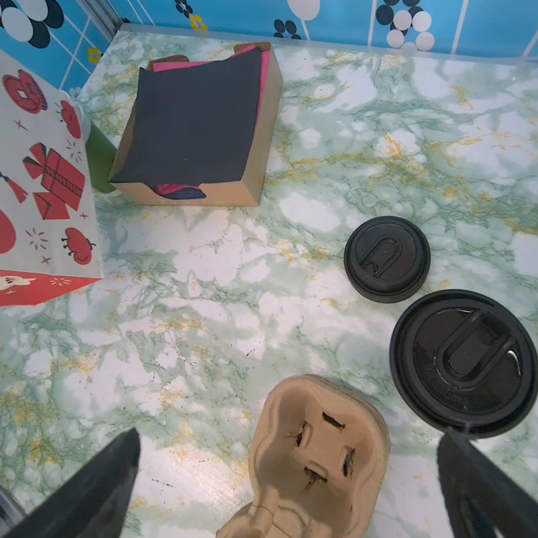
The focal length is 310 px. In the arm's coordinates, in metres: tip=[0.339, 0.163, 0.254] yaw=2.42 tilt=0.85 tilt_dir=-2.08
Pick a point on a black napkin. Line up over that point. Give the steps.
Black napkin: pixel (197, 121)
Where the gripper would land: (332, 418)
Offset right in the picture ≈ -0.164 m
Offset up in the picture ≈ 0.343 m
Picture right, in the arm's axes = (cos(yaw), sin(yaw)) = (cos(2.42), sin(2.42)) = (-0.751, 0.661)
Picture up, in the arm's axes = (-sin(yaw), cos(yaw)) = (-0.661, -0.751)
Move = offset right · picture right + offset up · picture up = -0.164 · (-0.751, 0.661) + 0.343 · (-0.661, -0.751) = (-0.104, -0.366) m
Goal = tip + move = (0.339, 0.163) + (-0.104, -0.366) = (0.235, -0.203) m
Distance to move = √((-0.104)² + (-0.366)²) = 0.380 m
Lined up before the move (within 0.02 m)? 0.380 ≥ 0.02, so no
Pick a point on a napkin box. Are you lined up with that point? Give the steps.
Napkin box: pixel (250, 188)
Where the gripper would land: (332, 418)
Offset right in the picture ≈ -0.089 m
Offset up in the picture ≈ 0.244 m
Picture right, in the arm's axes = (cos(yaw), sin(yaw)) = (cos(2.42), sin(2.42)) = (-0.751, 0.661)
Picture up, in the arm's axes = (-sin(yaw), cos(yaw)) = (-0.661, -0.751)
Move = offset right · picture right + offset up · picture up = -0.089 · (-0.751, 0.661) + 0.244 · (-0.661, -0.751) = (-0.094, -0.242) m
Goal = tip + move = (0.339, 0.163) + (-0.094, -0.242) = (0.245, -0.079) m
Distance to move = √((-0.094)² + (-0.242)²) = 0.260 m
Lined up (within 0.02 m)? 0.260 ≥ 0.02, so no
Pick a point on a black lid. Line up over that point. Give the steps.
Black lid: pixel (464, 361)
Where the gripper would land: (332, 418)
Offset right in the picture ≈ 0.089 m
Offset up in the picture ≈ 0.036 m
Picture right, in the arm's axes = (cos(yaw), sin(yaw)) = (cos(2.42), sin(2.42)) = (-0.751, 0.661)
Picture up, in the arm's axes = (-sin(yaw), cos(yaw)) = (-0.661, -0.751)
Move = offset right · picture right + offset up · picture up = 0.089 · (-0.751, 0.661) + 0.036 · (-0.661, -0.751) = (-0.091, 0.032) m
Goal = tip + move = (0.339, 0.163) + (-0.091, 0.032) = (0.248, 0.195) m
Distance to move = √((-0.091)² + 0.032²) = 0.096 m
Lined up before the move (within 0.02 m)? 0.096 ≥ 0.02, so no
